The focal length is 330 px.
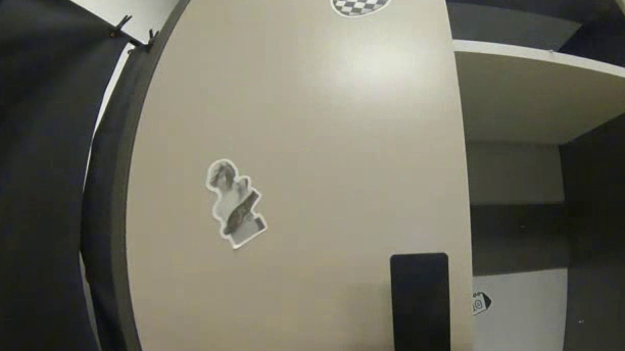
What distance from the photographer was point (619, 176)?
265mm

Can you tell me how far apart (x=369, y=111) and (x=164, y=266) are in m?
0.19

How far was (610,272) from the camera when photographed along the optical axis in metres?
0.27

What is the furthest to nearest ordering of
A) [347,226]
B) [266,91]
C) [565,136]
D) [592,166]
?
[565,136] → [592,166] → [266,91] → [347,226]

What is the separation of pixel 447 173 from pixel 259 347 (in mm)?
179

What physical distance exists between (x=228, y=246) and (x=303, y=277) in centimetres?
5.6

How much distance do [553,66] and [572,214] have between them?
11.97 inches

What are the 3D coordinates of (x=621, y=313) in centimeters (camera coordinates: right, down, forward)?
(36.3, 17.9, 22.4)

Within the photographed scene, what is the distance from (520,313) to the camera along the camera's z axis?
39.5 cm

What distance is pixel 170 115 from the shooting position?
0.24m

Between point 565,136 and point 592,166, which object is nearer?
point 592,166

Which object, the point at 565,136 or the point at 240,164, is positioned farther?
the point at 565,136

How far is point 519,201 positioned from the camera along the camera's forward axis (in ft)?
1.44

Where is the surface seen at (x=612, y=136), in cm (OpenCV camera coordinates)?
(36.0, -7.9, 28.0)

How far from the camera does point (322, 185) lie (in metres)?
0.20

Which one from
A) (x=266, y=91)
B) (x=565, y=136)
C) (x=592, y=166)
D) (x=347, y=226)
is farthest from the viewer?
(x=565, y=136)

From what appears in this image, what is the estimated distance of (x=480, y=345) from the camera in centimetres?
39.7

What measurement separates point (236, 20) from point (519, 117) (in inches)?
13.79

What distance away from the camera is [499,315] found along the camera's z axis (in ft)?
1.32

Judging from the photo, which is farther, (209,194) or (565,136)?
(565,136)

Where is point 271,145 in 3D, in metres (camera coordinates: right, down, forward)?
(-0.028, -0.023, 0.220)

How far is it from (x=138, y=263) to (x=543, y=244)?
54.1 centimetres

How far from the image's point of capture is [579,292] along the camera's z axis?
331 mm
